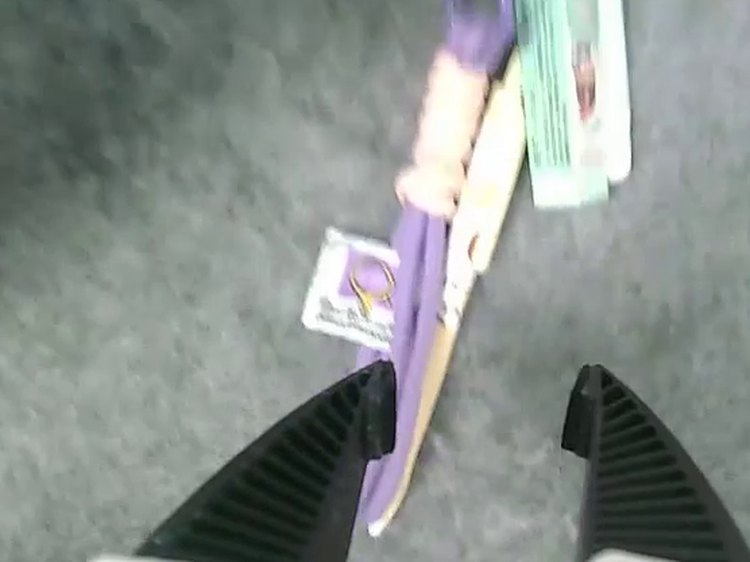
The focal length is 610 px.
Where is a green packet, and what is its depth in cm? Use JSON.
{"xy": [573, 78], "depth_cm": 15.3}
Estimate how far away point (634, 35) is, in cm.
17.5
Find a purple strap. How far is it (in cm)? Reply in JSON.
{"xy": [412, 295], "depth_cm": 17.4}
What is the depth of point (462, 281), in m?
0.174
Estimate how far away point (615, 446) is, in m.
0.102
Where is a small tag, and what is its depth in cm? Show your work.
Position in the image: (348, 290)
Edges: (343, 339), (371, 239)
Span in pixels = √((371 - 343)² + (339 - 239)²) = 104 px
Actual span ≈ 3.1 cm
Distance from the camera = focal length · actual span / span in pixels = 610 · 3.1 / 104 = 18.2 cm
